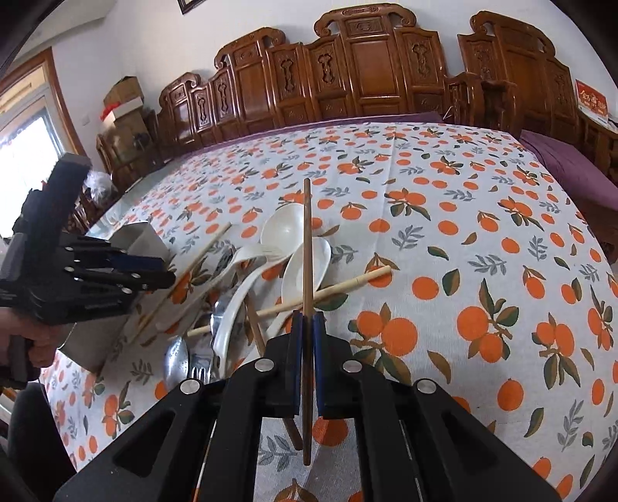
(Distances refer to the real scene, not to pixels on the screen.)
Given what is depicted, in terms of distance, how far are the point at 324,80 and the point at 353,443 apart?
134.7 cm

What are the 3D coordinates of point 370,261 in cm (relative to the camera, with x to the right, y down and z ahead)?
(5.3, 0.1, 19.5)

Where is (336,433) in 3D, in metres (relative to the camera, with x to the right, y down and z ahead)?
(0.016, 0.098, 0.108)

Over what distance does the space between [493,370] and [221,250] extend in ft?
0.918

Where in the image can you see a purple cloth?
(560, 162)

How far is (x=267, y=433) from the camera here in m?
0.116

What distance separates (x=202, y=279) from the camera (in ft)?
0.765

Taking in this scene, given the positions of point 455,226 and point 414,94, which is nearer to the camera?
point 455,226

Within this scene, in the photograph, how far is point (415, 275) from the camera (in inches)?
6.81

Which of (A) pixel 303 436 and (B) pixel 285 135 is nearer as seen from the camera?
(A) pixel 303 436

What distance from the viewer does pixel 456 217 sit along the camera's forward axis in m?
0.206

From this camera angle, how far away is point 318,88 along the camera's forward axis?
1.006m

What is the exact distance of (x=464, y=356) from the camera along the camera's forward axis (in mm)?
118

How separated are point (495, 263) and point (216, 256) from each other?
281mm

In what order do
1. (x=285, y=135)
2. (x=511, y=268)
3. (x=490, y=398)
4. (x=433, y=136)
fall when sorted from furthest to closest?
(x=285, y=135) > (x=433, y=136) > (x=511, y=268) > (x=490, y=398)

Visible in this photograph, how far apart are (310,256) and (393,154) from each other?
0.289m

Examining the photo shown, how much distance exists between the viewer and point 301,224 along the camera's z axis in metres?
0.223

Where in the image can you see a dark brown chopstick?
(307, 239)

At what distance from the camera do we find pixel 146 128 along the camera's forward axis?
4.934 feet
